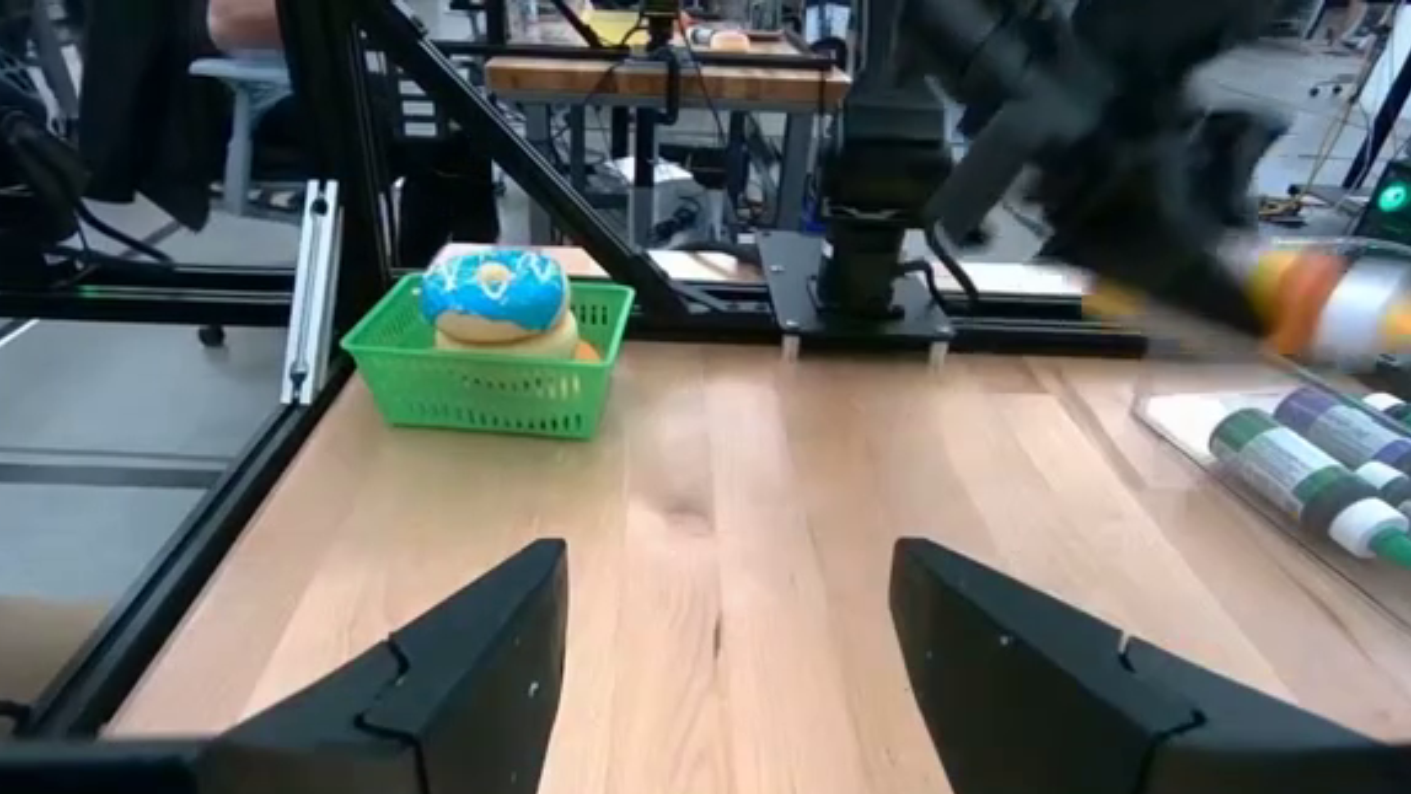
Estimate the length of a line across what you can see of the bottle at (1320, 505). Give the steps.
Physical size ≈ 3.3 cm
Endpoints: (1305, 529), (1345, 470)
Apparent size = √((1345 − 1305)² + (529 − 470)²) = 71 px
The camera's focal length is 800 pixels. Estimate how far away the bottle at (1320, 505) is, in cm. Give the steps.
Depth = focal length × physical size ÷ apparent size = 800 × 3.3 ÷ 71 = 37.2 cm
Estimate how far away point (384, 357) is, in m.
0.429
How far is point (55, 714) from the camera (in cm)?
28.9
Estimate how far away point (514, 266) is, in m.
0.434
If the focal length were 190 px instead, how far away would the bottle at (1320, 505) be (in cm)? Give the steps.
Depth = focal length × physical size ÷ apparent size = 190 × 3.3 ÷ 71 = 8.8 cm
